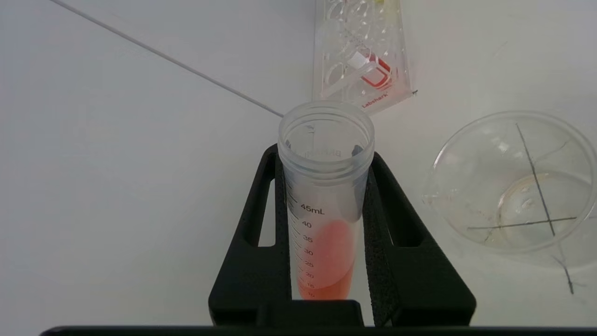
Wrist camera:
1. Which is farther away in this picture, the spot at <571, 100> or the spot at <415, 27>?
The spot at <415, 27>
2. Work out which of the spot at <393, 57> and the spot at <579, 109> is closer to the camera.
The spot at <579, 109>
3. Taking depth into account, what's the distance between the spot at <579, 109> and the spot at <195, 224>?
36.2cm
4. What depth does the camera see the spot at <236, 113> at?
40.9cm
